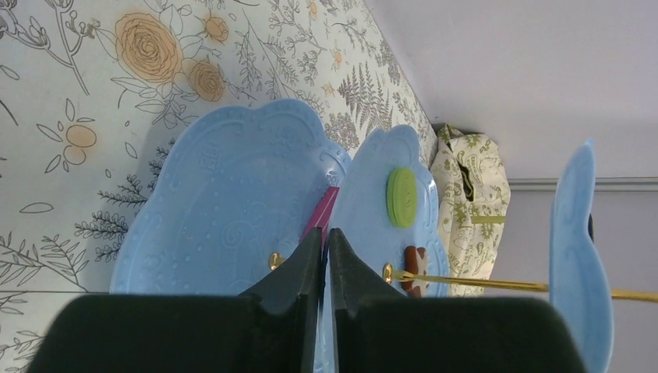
**depth of the spot at [627, 168]
A rough figure will do. Tell me briefly.**
Maybe 74 centimeters.

**Need to know if the spot at [288, 133] is further from the camera than the spot at [613, 65]. Return a boolean.**
false

**What's the depth to the spot at [264, 181]? A rough figure will do. Answer in a sentence.**
The camera is 26 centimeters from the spot at [264, 181].

**How far is the spot at [613, 65] located from the spot at [474, 25]? A rough figure will do. Answer in a sentence.**
It's about 21 centimeters.

**Kindly provide the distance between the spot at [41, 174] and the spot at [627, 168]. A rough figure will do. Tell me briefly.**
Best guess: 100 centimeters.

